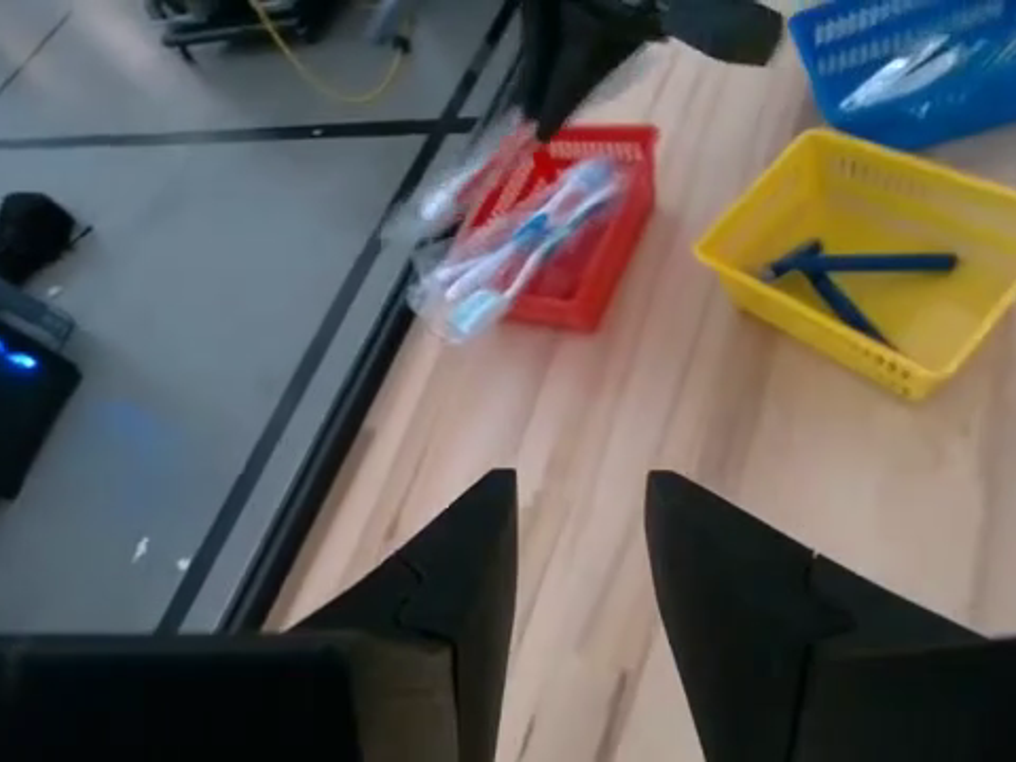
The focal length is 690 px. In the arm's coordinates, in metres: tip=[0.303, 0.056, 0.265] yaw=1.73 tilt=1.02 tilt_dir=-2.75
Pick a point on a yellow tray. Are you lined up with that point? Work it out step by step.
Yellow tray: pixel (851, 193)
Where the gripper would land if it went straight down: (755, 752)
Gap right in the picture ≈ 0.118 m
Gap up in the picture ≈ 0.293 m
Picture right, in the arm's axes = (cos(yaw), sin(yaw)) = (cos(1.73), sin(1.73)) = (-0.159, 0.987)
Picture up, in the arm's axes = (-sin(yaw), cos(yaw)) = (-0.987, -0.159)
Move = gap right * picture right + gap up * picture up = 0.118 * (-0.159, 0.987) + 0.293 * (-0.987, -0.159) = (-0.308, 0.070) m
Target = tip + move = (0.303, 0.056) + (-0.308, 0.070) = (-0.005, 0.126) m
Length of the move = sqrt((-0.308)^2 + 0.070^2) = 0.316 m
Lined up (within 0.02 m)? 0.316 >= 0.02, so no
